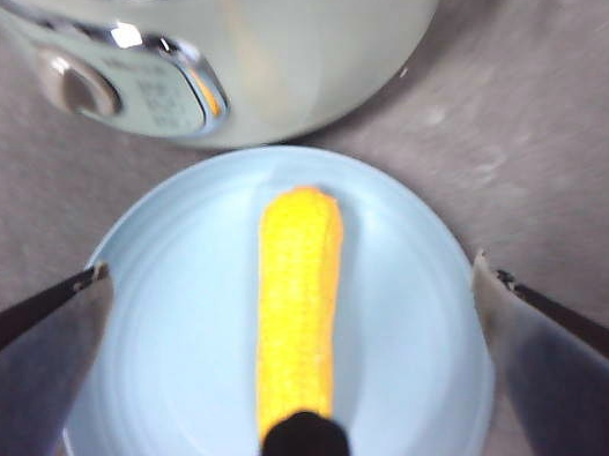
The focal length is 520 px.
<question>Give the fingertip-relative position of the plate at pixel (168, 389), gripper frame.</question>
<answer>6.2 cm left; 11.5 cm down; 8.3 cm forward</answer>
<question>Measure how far the knob at pixel (73, 86) is from the gripper's fingertips.</question>
<answer>14.9 cm</answer>
<question>Going 30 cm along the direction the fingers point: short of the corn at pixel (302, 222) still? (Y/N)</question>
<answer>N</answer>
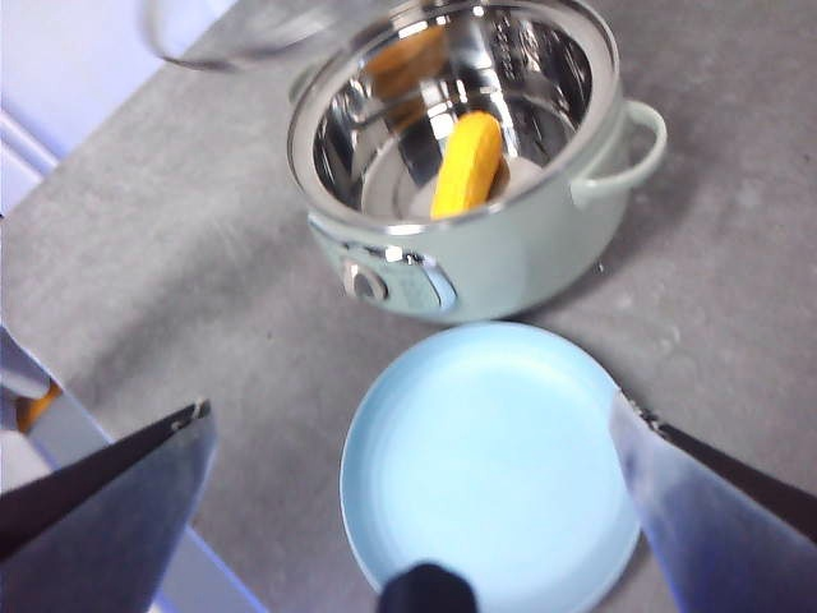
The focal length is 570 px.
<question>Give the fingertip-relative position of the yellow corn at pixel (472, 156), gripper frame.</question>
<answer>4.1 cm right; 2.1 cm up; 31.9 cm forward</answer>
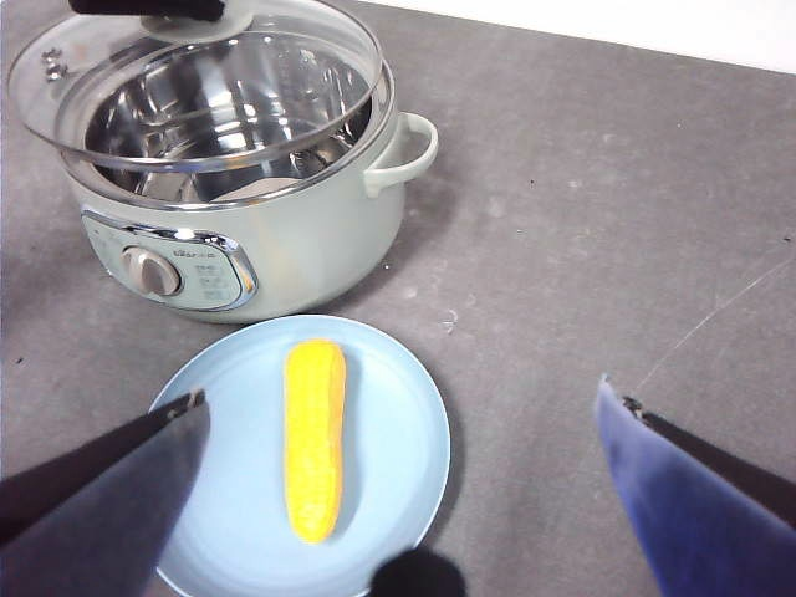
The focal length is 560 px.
<question>Give the fingertip-relative position of the plate at pixel (233, 546), gripper frame.</question>
<answer>10.3 cm left; 18.6 cm down; 14.2 cm forward</answer>
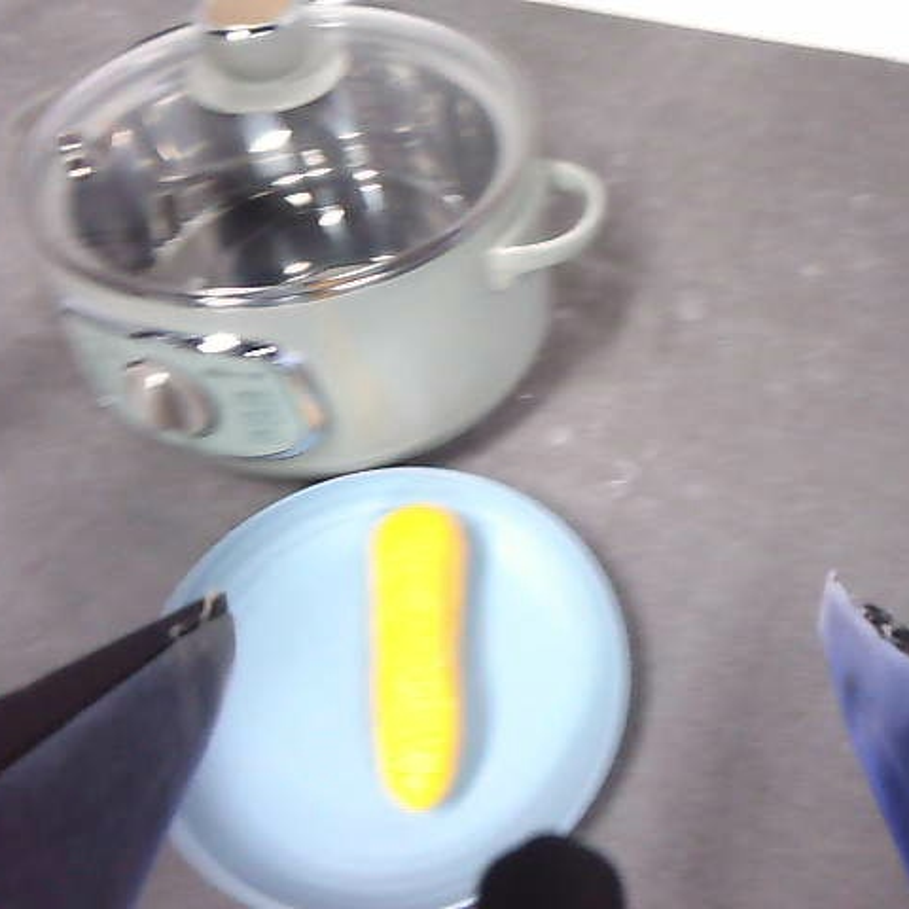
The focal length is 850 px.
<question>Give the fingertip-relative position of the plate at pixel (286, 822), gripper frame.</question>
<answer>9.6 cm left; 18.3 cm down; 14.3 cm forward</answer>
